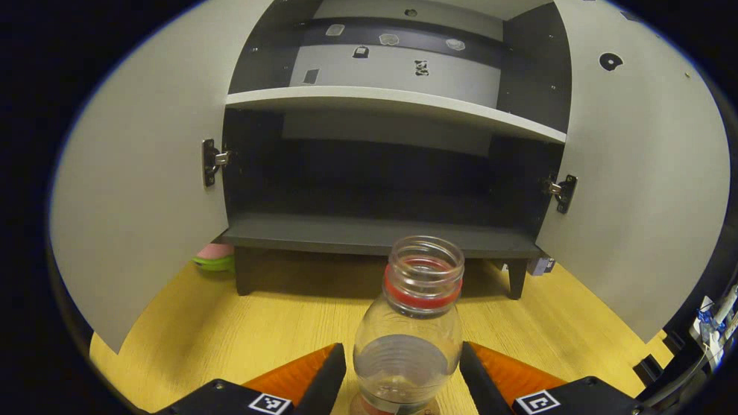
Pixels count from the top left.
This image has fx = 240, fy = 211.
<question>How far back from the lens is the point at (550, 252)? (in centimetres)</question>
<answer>25 cm.</answer>
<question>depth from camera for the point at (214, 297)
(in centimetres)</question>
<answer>29 cm.</answer>
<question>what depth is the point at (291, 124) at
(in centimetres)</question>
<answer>47 cm.</answer>
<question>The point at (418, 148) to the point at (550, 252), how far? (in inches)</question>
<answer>14 in.</answer>
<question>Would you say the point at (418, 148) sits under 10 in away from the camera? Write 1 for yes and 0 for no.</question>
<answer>0</answer>
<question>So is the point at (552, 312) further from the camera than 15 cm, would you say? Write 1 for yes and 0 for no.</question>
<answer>1</answer>
